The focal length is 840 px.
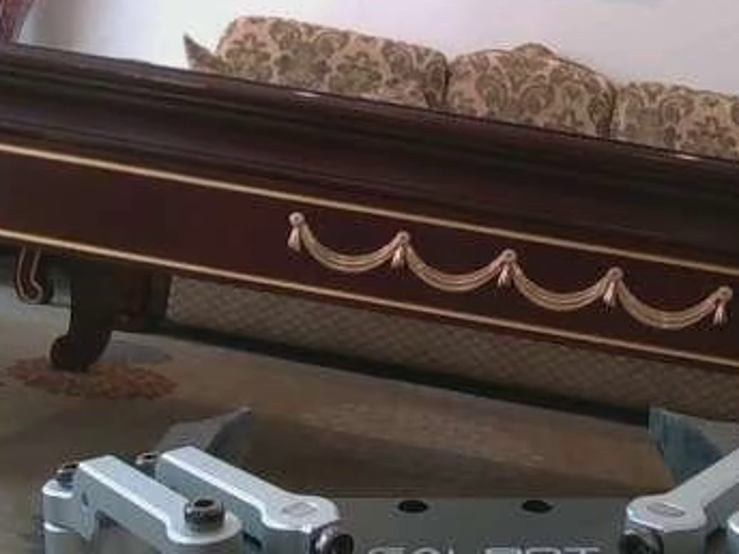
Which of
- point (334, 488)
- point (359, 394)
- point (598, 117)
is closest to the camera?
point (334, 488)

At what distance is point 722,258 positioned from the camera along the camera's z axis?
32.58 inches

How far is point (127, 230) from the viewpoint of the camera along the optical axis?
90.3 cm

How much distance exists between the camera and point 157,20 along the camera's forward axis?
3.021m

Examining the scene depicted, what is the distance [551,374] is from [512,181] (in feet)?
4.055

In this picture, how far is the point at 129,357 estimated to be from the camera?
72.59 inches

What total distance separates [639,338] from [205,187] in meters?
0.473

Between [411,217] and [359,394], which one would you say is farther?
[359,394]

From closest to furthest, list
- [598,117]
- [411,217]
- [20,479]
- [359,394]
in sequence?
[411,217]
[20,479]
[359,394]
[598,117]

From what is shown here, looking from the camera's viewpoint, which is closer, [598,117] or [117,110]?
[117,110]

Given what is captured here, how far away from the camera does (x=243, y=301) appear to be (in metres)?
2.062

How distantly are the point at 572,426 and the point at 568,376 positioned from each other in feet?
0.491

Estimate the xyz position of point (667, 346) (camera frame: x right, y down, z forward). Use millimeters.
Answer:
(302, 71, 844)

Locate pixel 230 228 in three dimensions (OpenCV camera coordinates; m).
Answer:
(-0.144, -0.051, 0.888)

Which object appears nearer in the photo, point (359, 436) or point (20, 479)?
point (20, 479)

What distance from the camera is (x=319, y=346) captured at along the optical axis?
207.1cm

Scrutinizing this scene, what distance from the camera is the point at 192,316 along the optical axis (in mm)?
2102

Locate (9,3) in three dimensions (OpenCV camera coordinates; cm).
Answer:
(-123.9, -94.8, 291.0)

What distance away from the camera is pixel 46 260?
2.306m

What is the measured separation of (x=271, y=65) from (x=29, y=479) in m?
1.813

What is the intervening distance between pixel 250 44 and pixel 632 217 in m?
2.065

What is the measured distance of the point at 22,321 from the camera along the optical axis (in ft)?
6.686

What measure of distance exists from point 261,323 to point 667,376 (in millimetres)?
973
